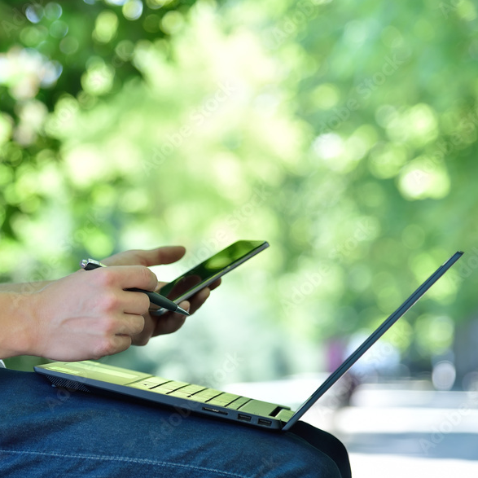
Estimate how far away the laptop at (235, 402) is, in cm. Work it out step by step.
Edge pixels: (33, 370), (461, 254)
True span ≈ 39.6 cm
Span in pixels = √((461 - 33)² + (370 - 254)²) = 443 px
Focal length ≈ 1950 px
Depth = focal length · true span / span in pixels = 1950 · 39.6 / 443 = 174.3 cm
